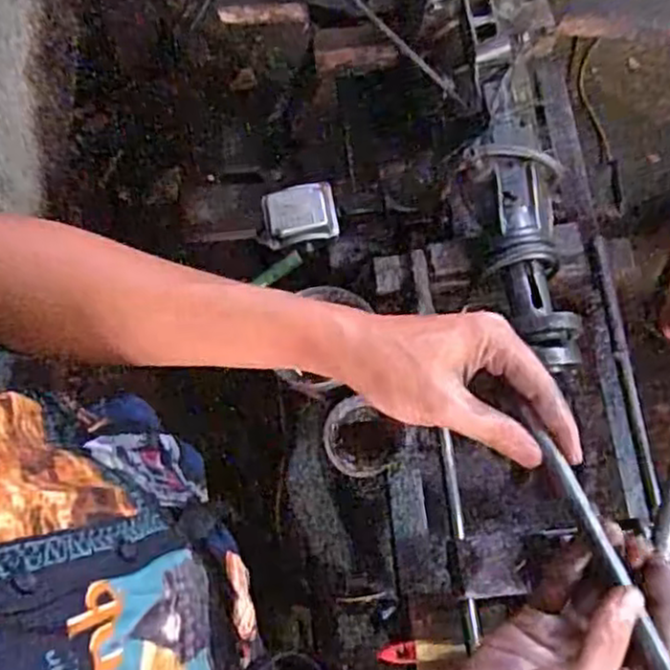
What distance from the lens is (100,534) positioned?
1.135ft

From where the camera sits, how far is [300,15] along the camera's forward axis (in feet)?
3.15

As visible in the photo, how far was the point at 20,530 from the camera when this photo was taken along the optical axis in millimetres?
290

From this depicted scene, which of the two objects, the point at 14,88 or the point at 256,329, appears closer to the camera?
the point at 256,329

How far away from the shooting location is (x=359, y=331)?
0.38 m

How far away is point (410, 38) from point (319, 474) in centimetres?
49.8

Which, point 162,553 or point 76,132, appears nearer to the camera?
point 162,553

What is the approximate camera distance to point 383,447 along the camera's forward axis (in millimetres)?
793

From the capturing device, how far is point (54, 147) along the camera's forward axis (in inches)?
57.58

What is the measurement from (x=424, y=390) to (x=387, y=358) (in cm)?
2.6

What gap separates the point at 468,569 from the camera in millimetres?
690

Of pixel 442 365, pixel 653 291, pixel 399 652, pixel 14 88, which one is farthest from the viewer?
pixel 653 291

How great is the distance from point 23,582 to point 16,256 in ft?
0.58

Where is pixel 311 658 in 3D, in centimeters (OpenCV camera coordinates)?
(-2.5, 33.8, 74.8)

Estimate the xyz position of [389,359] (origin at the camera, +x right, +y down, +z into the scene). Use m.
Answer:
(0.029, 0.013, 0.378)

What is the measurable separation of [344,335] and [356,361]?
16mm

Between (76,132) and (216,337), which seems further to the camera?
(76,132)

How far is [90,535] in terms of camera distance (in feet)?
1.10

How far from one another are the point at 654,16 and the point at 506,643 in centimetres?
90.0

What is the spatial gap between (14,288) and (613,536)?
0.34m

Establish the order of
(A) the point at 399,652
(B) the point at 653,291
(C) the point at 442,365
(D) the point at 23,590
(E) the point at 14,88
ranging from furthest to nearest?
(B) the point at 653,291 → (E) the point at 14,88 → (A) the point at 399,652 → (C) the point at 442,365 → (D) the point at 23,590

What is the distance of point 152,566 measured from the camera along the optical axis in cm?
37.8

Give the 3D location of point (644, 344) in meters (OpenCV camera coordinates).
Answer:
(0.617, 0.018, 1.425)
